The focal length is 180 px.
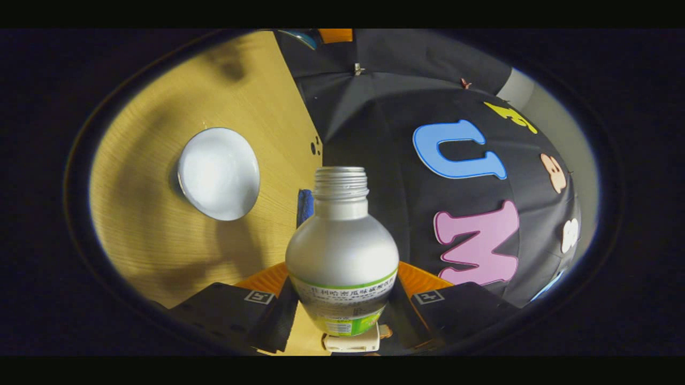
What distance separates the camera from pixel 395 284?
92 mm

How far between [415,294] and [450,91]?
633 millimetres

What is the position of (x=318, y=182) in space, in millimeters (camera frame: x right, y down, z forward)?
(-13, -9, 87)

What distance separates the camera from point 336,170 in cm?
8.4

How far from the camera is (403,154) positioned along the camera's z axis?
1.500 ft

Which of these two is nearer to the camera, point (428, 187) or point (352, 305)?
point (352, 305)

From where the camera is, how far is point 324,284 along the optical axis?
0.071 meters

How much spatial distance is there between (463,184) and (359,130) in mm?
393

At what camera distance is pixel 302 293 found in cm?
8.2

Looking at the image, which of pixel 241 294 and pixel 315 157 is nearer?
pixel 241 294

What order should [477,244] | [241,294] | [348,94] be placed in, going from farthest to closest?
[348,94], [477,244], [241,294]

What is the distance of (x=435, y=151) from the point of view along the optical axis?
427 millimetres

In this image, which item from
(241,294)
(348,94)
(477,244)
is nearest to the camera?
(241,294)

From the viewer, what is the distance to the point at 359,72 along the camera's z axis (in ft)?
1.415

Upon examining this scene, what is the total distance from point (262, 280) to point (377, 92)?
618 millimetres

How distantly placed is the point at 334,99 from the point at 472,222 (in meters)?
0.633

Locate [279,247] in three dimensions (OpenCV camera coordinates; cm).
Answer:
(-11.9, 10.5, 28.3)

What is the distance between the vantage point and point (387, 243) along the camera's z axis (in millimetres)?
84

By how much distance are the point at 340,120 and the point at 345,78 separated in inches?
7.23

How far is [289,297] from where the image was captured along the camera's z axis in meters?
0.078

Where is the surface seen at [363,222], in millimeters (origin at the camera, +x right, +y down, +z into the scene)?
(10, 15, 86)

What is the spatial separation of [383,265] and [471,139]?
0.557 metres

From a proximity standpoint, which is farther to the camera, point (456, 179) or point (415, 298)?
point (456, 179)
